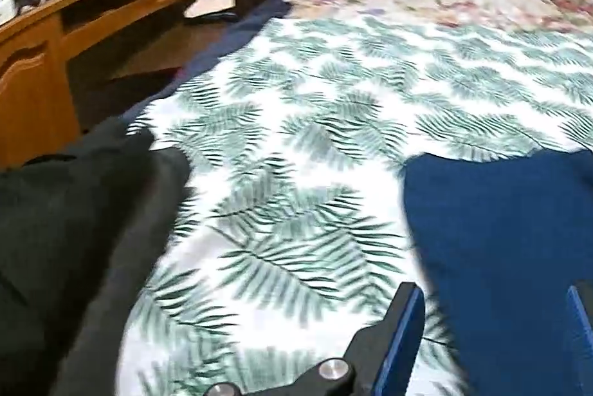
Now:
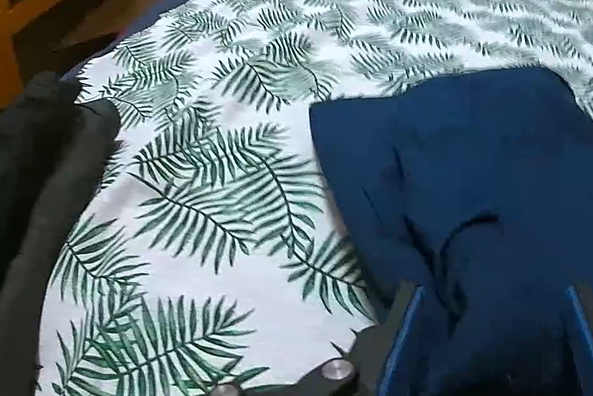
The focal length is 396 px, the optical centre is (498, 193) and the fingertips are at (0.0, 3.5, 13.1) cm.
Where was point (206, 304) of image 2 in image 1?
[295, 355]
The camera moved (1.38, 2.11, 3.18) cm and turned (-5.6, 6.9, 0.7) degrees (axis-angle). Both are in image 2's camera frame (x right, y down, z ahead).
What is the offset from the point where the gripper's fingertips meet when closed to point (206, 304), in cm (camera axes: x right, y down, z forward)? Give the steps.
Match in image 1: (295, 355)
Lens distortion: too large to triangulate
Depth: about 17.5 cm
Right of the camera: about -16.8 cm
Down from the camera: about 6.4 cm
From the fingertips = (right, down, depth) - fingertips = (-16.8, 6.4, 17.5) - (0.0, 3.5, 13.1) = (-16.8, 2.9, 4.4) cm
Between the fingers? no
